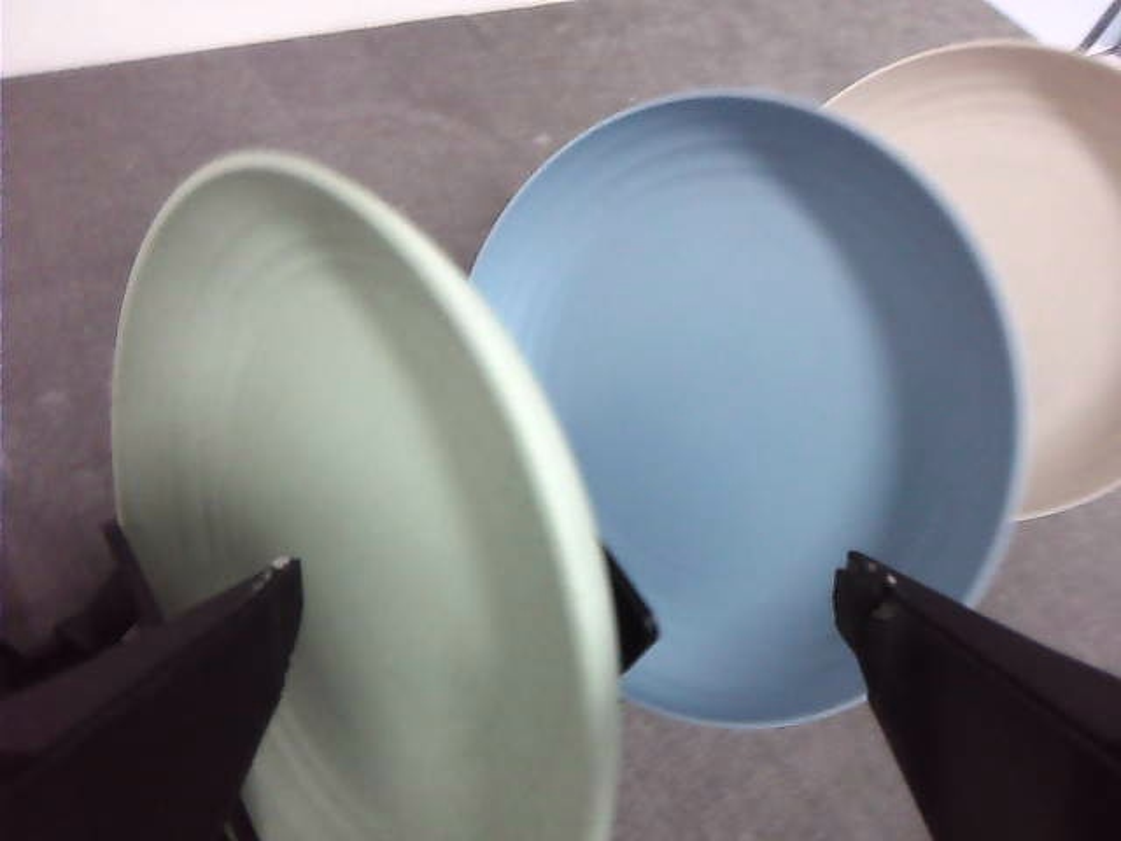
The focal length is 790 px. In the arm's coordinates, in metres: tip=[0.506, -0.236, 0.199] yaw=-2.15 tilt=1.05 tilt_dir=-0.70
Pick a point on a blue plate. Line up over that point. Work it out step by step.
Blue plate: at (773, 384)
Spot straight below the gripper: (573, 582)
Gap right in the picture ≈ 0.081 m
Gap up in the picture ≈ 0.112 m
Picture right, in the arm's axes = (cos(yaw), sin(yaw)) = (cos(-2.15), sin(-2.15)) = (-0.547, -0.837)
Picture up, in the arm's axes = (-sin(yaw), cos(yaw)) = (0.837, -0.547)
Move = gap right × picture right + gap up × picture up = 0.081 × (-0.547, -0.837) + 0.112 × (0.837, -0.547) = (0.049, -0.129) m
Goal = tip + move = (0.506, -0.236) + (0.049, -0.129) = (0.555, -0.365) m
Length of the move = √(0.049² + (-0.129)²) = 0.138 m
Lined up before moving (within 0.02 m)? 0.138 ≥ 0.02, so no
